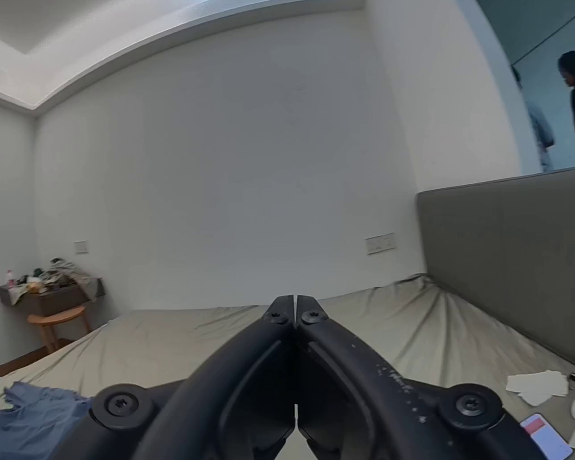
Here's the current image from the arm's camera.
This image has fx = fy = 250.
Which of the two, the spot at column 263, row 135 or the spot at column 170, row 333, is further from the camera? Answer in JSON.
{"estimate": "spot at column 263, row 135"}
what is distance of the spot at column 181, row 323 to the camera
Measure in m. Round it. Answer in JSON.
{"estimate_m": 1.3}
Work out how far the spot at column 226, row 13 is from the camera's viewpoint. Measure in m. Round it. Answer in JSON.
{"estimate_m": 1.2}
Find the real distance, not the image one, between the spot at column 471, row 10 and the spot at column 367, row 94. Measure in m. Round it. Answer in JSON.
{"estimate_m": 0.9}
